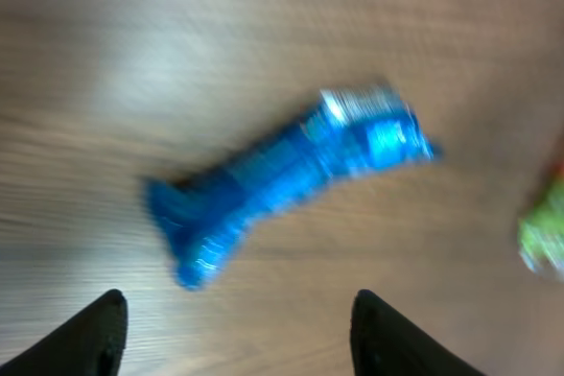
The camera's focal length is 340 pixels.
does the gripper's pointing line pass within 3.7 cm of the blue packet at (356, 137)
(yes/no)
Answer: No.
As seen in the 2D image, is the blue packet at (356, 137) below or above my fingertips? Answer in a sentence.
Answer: The blue packet at (356, 137) appears above the fingertips in the 2D image.
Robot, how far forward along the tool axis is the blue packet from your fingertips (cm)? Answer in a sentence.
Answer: Projected onto the approach axis, the distance from the fingertips to the blue packet comes to 12.7 cm.
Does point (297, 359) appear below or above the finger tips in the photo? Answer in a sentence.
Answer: Point (297, 359) appears below the finger tips in the photo.
